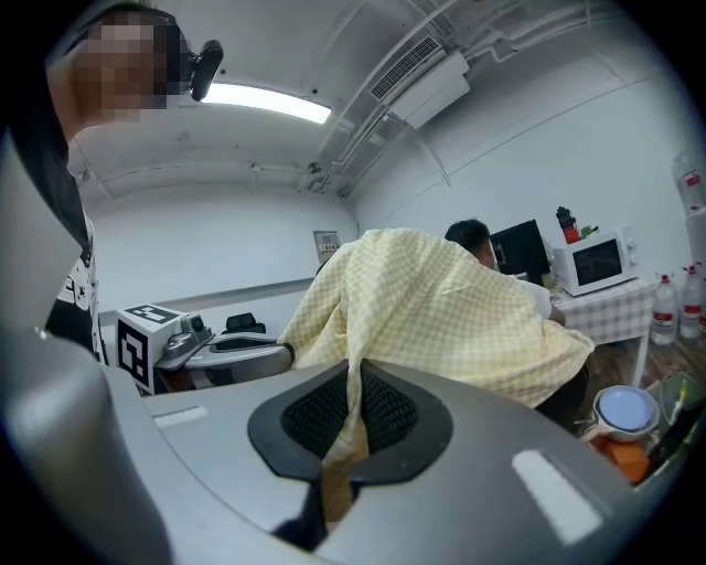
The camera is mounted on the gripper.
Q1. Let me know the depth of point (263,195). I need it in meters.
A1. 2.26 m

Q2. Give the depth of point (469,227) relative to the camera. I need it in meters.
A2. 0.58 m

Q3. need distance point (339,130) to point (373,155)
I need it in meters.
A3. 0.72 m

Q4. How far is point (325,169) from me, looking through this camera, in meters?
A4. 2.49 m

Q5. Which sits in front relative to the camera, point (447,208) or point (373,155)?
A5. point (447,208)

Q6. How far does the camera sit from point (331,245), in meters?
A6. 2.78 m

